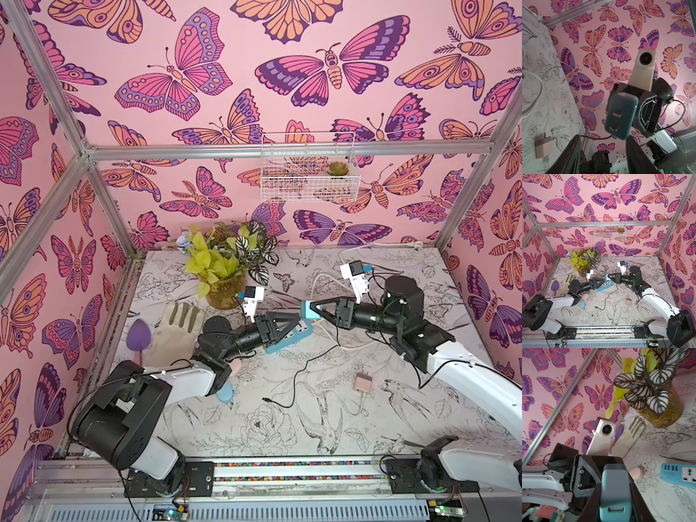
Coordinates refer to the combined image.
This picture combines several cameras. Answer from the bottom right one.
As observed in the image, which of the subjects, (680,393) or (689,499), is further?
(680,393)

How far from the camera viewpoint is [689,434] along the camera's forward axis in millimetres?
308

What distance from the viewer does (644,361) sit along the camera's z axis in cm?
24.5

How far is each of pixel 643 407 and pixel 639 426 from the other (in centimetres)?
23.6

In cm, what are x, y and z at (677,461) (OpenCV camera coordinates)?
(22.2, 7.8, 30.2)

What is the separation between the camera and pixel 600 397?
0.710 metres

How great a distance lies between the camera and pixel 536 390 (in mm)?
589

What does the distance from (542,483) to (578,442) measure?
449 millimetres

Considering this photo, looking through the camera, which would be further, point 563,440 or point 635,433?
point 563,440

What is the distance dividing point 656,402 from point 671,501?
264mm

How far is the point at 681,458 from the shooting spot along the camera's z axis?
0.976 feet

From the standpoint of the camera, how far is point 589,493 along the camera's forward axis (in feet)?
0.498

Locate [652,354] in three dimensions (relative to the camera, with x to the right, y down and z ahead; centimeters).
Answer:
(10.9, -18.7, 23.3)

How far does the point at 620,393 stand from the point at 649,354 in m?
0.121

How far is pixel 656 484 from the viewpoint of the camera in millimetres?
323

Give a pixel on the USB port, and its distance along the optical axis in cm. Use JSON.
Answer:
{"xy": [615, 509], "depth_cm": 7.5}

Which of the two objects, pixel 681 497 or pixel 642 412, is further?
pixel 642 412

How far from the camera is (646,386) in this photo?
0.715ft
